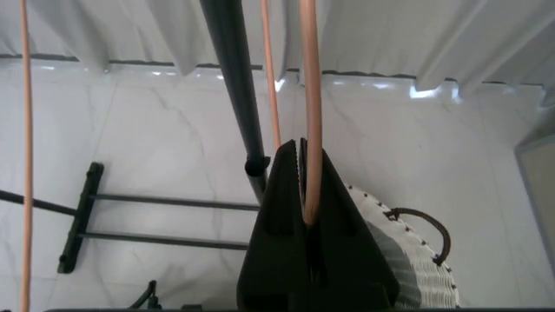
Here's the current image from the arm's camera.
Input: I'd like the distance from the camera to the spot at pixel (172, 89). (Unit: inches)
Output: Along the camera's viewing axis, the spot at pixel (172, 89) is 48.9 inches out.
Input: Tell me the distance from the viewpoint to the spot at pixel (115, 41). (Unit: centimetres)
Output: The z-distance from the camera to the spot at pixel (115, 41) is 118.3 centimetres.
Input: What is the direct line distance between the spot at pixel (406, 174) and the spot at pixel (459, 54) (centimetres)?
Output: The spot at pixel (406, 174) and the spot at pixel (459, 54) are 49.4 centimetres apart.
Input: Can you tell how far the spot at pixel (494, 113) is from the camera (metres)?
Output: The camera sees the spot at pixel (494, 113) at a depth of 1.214 metres.
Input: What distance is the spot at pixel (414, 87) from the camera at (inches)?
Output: The spot at pixel (414, 87) lies at roughly 49.3 inches from the camera.
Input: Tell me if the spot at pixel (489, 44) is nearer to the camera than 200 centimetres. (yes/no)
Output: Yes
